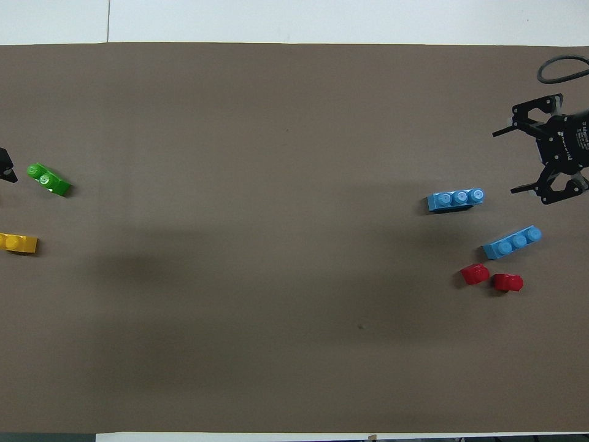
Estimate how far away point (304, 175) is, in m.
0.872
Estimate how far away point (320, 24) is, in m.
0.911
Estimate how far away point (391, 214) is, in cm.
85.6
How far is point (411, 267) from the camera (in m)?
0.845
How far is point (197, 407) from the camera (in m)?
0.813
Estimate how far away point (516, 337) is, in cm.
83.6
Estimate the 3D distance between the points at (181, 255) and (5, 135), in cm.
45.3
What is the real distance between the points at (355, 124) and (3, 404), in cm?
89.0
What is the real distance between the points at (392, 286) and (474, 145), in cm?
34.1
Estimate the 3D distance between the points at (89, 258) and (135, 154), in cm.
23.2
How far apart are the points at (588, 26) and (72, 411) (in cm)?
133.1
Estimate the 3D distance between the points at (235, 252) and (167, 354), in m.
0.240
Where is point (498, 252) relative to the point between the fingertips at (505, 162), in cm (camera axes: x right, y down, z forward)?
5.4, 15.6, 12.8
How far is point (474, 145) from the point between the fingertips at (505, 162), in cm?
21.0
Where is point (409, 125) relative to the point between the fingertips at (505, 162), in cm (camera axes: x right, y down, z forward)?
-9.6, -10.5, 20.0
